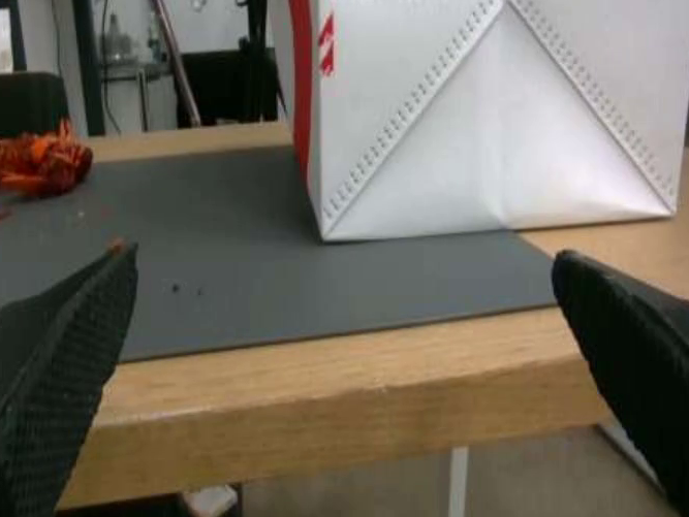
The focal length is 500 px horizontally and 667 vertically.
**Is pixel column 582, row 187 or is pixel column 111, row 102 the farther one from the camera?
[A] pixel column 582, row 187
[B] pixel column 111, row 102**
[B]

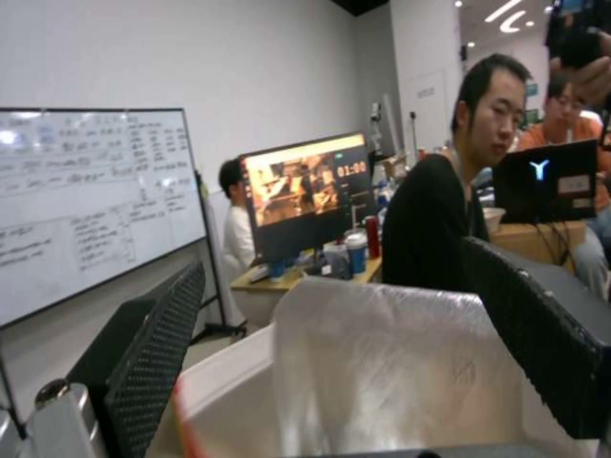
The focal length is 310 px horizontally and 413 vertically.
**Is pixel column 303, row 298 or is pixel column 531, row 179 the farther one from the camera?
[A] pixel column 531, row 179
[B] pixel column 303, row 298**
[A]

